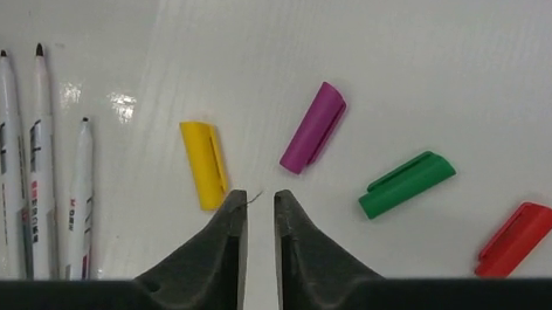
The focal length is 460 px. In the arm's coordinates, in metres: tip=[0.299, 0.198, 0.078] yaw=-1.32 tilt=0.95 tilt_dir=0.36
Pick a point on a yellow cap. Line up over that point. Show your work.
Yellow cap: at (204, 165)
Spot straight below the gripper: (282, 192)
Offset right in the image ≈ -0.035 m
Offset up in the image ≈ 0.012 m
Image right, in the arm's axes = (cos(yaw), sin(yaw)) = (cos(-1.32), sin(-1.32)) = (0.248, -0.969)
Image up, in the arm's axes = (-sin(yaw), cos(yaw)) = (0.969, 0.248)
Move = offset right × image right + offset up × image up = -0.035 × (0.248, -0.969) + 0.012 × (0.969, 0.248) = (0.003, 0.037) m
New position = tip + move = (0.299, 0.198) + (0.003, 0.037) = (0.302, 0.235) m
Length of the move = √(0.003² + 0.037²) = 0.037 m
Lined up before the move (within 0.02 m)? 0.037 ≥ 0.02, so no
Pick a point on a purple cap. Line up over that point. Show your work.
Purple cap: at (314, 126)
Spot straight below the gripper: (282, 192)
Offset right in the image ≈ 0.015 m
Offset up in the image ≈ 0.029 m
Image right, in the arm's axes = (cos(yaw), sin(yaw)) = (cos(-1.32), sin(-1.32)) = (0.248, -0.969)
Image up, in the arm's axes = (-sin(yaw), cos(yaw)) = (0.969, 0.248)
Move = offset right × image right + offset up × image up = 0.015 × (0.248, -0.969) + 0.029 × (0.969, 0.248) = (0.032, -0.007) m
New position = tip + move = (0.299, 0.198) + (0.032, -0.007) = (0.331, 0.191) m
Length of the move = √(0.032² + (-0.007)²) = 0.033 m
Lined up before the move (within 0.02 m)? 0.033 ≥ 0.02, so no
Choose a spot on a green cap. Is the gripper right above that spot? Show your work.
Green cap: at (405, 185)
Spot straight below the gripper: (282, 192)
Offset right in the image ≈ 0.053 m
Offset up in the image ≈ 0.003 m
Image right, in the arm's axes = (cos(yaw), sin(yaw)) = (cos(-1.32), sin(-1.32)) = (0.248, -0.969)
Image up, in the arm's axes = (-sin(yaw), cos(yaw)) = (0.969, 0.248)
Move = offset right × image right + offset up × image up = 0.053 × (0.248, -0.969) + 0.003 × (0.969, 0.248) = (0.016, -0.051) m
New position = tip + move = (0.299, 0.198) + (0.016, -0.051) = (0.315, 0.147) m
Length of the move = √(0.016² + (-0.051)²) = 0.053 m
Lined up (within 0.02 m)? 0.053 ≥ 0.02, so no
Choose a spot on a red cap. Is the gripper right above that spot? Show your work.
Red cap: at (517, 239)
Spot straight below the gripper: (282, 192)
Offset right in the image ≈ 0.099 m
Offset up in the image ≈ -0.020 m
Image right, in the arm's axes = (cos(yaw), sin(yaw)) = (cos(-1.32), sin(-1.32)) = (0.248, -0.969)
Image up, in the arm's axes = (-sin(yaw), cos(yaw)) = (0.969, 0.248)
Move = offset right × image right + offset up × image up = 0.099 × (0.248, -0.969) + (-0.020) × (0.969, 0.248) = (0.005, -0.101) m
New position = tip + move = (0.299, 0.198) + (0.005, -0.101) = (0.304, 0.097) m
Length of the move = √(0.005² + (-0.101)²) = 0.101 m
Lined up (within 0.02 m)? 0.101 ≥ 0.02, so no
